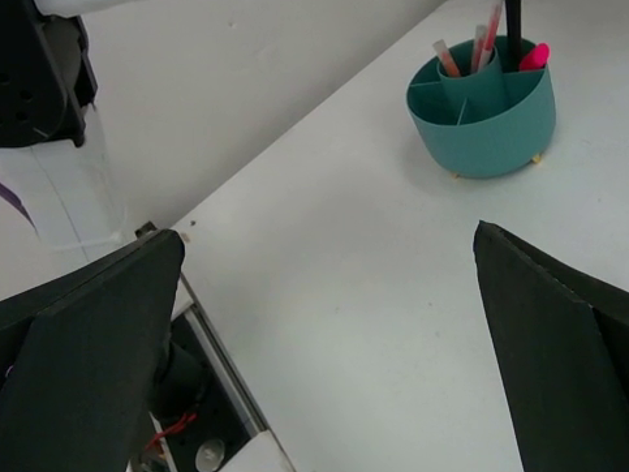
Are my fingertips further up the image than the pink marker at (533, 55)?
No.
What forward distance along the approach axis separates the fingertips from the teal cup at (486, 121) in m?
0.266 m.
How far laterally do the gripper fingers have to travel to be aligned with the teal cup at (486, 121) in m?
My estimate is 0.140 m to the right.
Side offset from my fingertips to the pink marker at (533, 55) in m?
Roughly 0.184 m to the right for the pink marker at (533, 55).
